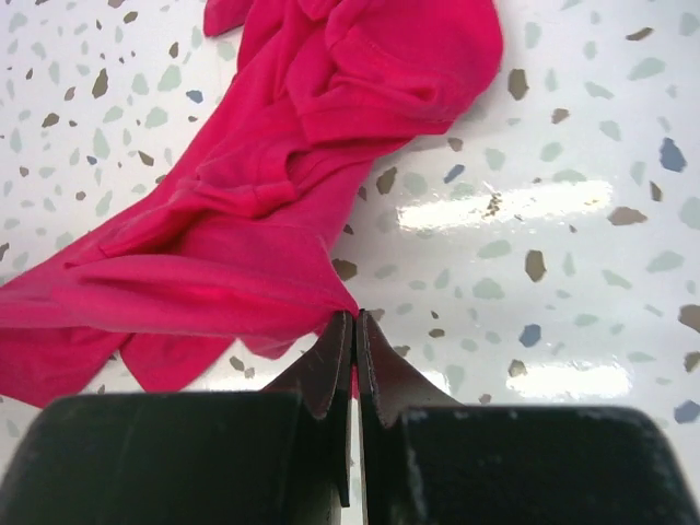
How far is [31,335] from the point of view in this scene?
35.0cm

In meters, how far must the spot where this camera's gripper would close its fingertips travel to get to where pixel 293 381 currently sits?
0.07

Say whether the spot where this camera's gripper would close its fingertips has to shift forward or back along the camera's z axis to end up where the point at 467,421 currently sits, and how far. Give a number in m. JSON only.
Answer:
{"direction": "back", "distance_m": 0.117}

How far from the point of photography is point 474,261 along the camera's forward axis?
0.29m

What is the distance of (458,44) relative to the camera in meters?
0.26

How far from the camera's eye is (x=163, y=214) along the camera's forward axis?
0.791 feet

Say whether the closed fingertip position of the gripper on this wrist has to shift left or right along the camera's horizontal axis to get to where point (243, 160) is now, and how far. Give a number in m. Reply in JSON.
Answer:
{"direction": "left", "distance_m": 0.070}

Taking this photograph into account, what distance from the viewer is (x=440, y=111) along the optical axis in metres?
0.26

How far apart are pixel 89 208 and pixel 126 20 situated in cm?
15.8

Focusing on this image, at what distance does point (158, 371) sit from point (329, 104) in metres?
0.24

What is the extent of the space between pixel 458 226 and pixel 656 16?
173mm

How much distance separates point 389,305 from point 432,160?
104 mm

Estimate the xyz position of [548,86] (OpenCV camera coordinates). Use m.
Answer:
(0.122, -0.118, 0.275)

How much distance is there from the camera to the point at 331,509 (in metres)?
0.07

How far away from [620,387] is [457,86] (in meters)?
0.21

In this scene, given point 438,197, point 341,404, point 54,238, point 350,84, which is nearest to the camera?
point 341,404

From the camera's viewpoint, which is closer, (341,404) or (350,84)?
(341,404)

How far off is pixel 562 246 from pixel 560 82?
105 mm

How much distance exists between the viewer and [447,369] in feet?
0.96

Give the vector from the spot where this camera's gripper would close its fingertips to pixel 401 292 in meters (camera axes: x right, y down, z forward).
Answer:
(0.031, -0.002, 0.149)

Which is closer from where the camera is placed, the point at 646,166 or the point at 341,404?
the point at 341,404

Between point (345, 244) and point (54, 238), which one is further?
point (54, 238)

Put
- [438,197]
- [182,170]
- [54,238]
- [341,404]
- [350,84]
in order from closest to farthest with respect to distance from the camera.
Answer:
[341,404]
[350,84]
[438,197]
[182,170]
[54,238]

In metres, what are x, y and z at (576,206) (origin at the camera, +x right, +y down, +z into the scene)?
(0.139, -0.040, 0.272)

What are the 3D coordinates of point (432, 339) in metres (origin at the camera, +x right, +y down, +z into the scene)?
(0.050, 0.048, 0.294)

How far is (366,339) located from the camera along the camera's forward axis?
0.370 ft

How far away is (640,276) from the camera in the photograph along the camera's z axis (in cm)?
26.4
